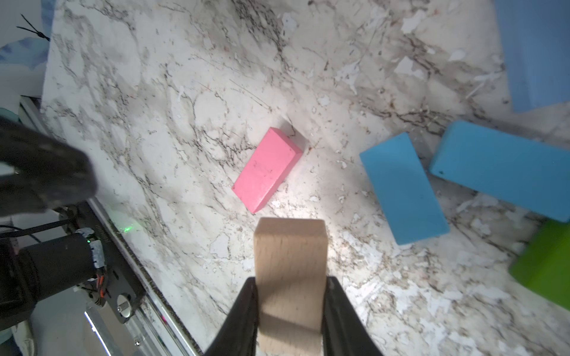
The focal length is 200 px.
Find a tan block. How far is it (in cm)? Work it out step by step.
Position in the image: (289, 241)
Opposite edges: (256, 285), (324, 287)
Size in the image = sqrt((324 - 256)^2 + (287 - 285)^2) = 68 px
Real size: about 2.8 cm
Distance from the camera = focal length * real size / size in the image = 200 * 2.8 / 68 = 8.2 cm
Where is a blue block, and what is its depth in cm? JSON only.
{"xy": [392, 166], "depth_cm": 11.8}
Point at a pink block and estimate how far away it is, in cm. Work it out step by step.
Position in the image: (276, 156)
Opposite edges: (250, 159), (281, 182)
Size in the image = sqrt((281 - 250)^2 + (182 - 159)^2) = 39 px
Real size: about 3.0 cm
Distance from the camera = focal length * real size / size in the image = 200 * 3.0 / 39 = 15.4 cm
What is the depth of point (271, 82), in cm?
16.0
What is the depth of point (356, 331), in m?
0.064
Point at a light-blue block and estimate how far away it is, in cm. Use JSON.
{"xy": [515, 168], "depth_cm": 9.7}
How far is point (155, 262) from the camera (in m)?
0.250
